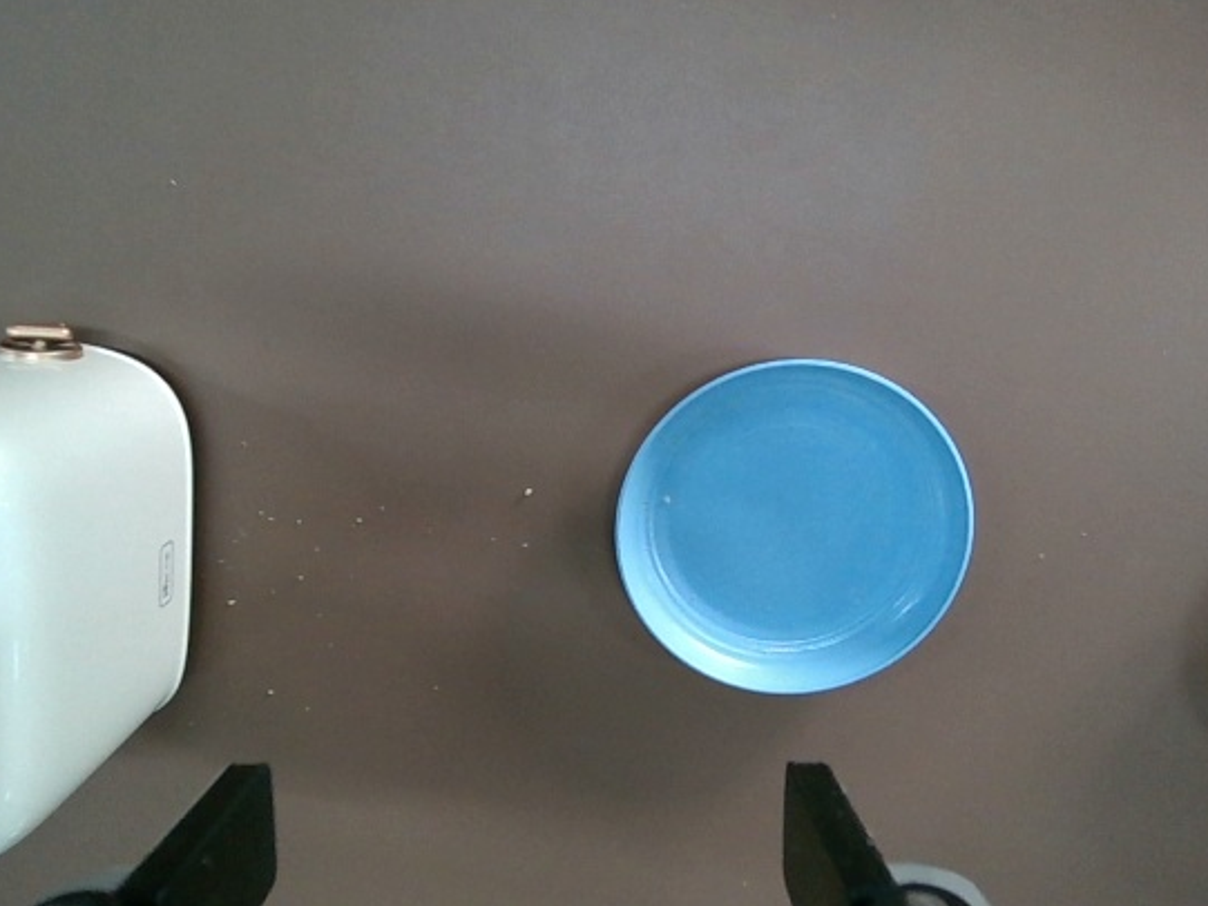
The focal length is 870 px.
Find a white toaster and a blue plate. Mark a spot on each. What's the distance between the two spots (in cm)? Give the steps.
White toaster: pixel (27, 456), depth ≈ 36.6 cm
Blue plate: pixel (796, 516), depth ≈ 50.0 cm
Gap in the image plane ≈ 36.1 cm
Depth gap = 50.0 - 36.6 = 13.4 cm
Straight-line distance = sqrt(gap in the image plane^2 + depth gap^2) = sqrt(36.1^2 + 13.4^2) = 38.5 cm
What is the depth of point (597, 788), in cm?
56.0
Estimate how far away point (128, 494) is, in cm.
43.2
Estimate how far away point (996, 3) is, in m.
0.433
